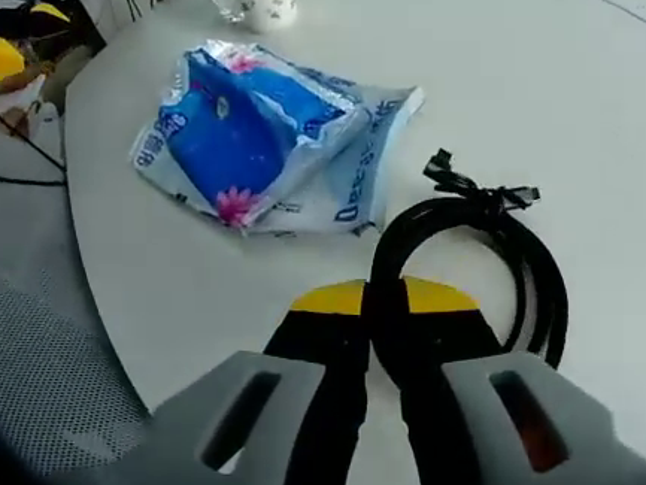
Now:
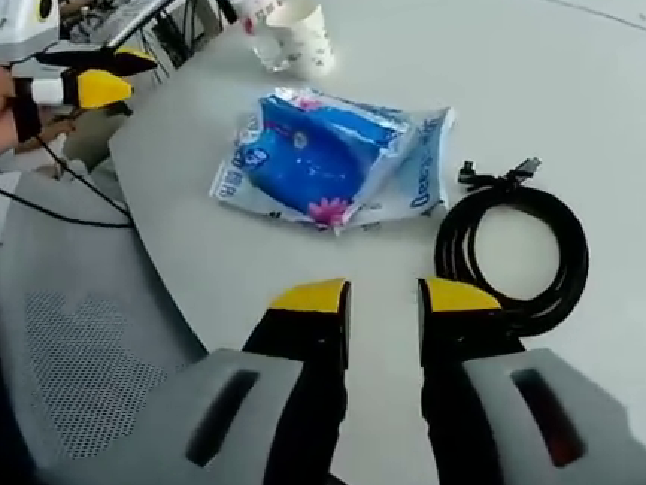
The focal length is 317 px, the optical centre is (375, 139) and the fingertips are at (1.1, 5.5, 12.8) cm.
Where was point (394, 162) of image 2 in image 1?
[323, 153]
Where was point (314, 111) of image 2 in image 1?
[247, 72]
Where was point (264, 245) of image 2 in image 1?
[173, 233]
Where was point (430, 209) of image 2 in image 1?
[359, 228]
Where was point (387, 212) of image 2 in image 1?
[305, 219]
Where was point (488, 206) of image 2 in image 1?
[440, 229]
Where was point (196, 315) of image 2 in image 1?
[103, 299]
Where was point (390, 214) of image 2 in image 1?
[309, 222]
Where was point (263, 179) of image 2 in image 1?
[177, 151]
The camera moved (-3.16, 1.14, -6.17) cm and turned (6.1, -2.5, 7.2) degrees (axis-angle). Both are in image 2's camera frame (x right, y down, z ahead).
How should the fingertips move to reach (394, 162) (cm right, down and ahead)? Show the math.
In image 1: (323, 153)
Lens distortion: small
Without the rotation = (323, 153) rotated by (-6.1, 2.5, -7.2) degrees = (341, 192)
Parallax in x = 341 - 394 = -53 px
Pixels from centre = 341 - 375 = -34 px
Depth = (focal length * move right - pixels from centre * move ahead) / parallax = (317 * (-3.16) - (-34) * (-6.17)) / (-53) = (-1001.72 - 209.78) / (-53) = -1211.5 / (-53) = 22.9 cm
Right of the camera = (x - centre x) * depth / focal length = (394 - 375) * 22.9 / 317 = 1.4 cm
Down from the camera = (y - centre y) * depth / focal length = (162 - 139) * 22.9 / 317 = 1.7 cm
Offset = (right, down, depth) - fingertips = (1.4, 1.7, 22.9) - (1.1, 5.5, 12.8) = (0.3, -3.8, 10.1) cm
Between the fingers? no
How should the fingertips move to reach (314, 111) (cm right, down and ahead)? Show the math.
In image 1: (247, 72)
Lens distortion: too large to triangulate
Depth by eye ~ 26.3 cm
Right of the camera = (x - centre x) * depth / focal length = (314 - 375) * 26.3 / 317 = -5.1 cm
Down from the camera = (y - centre y) * depth / focal length = (111 - 139) * 26.3 / 317 = -2.3 cm
Offset = (right, down, depth) - fingertips = (-5.1, -2.3, 26.3) - (1.1, 5.5, 12.8) = (-6.2, -7.8, 13.5) cm
Between the fingers? no
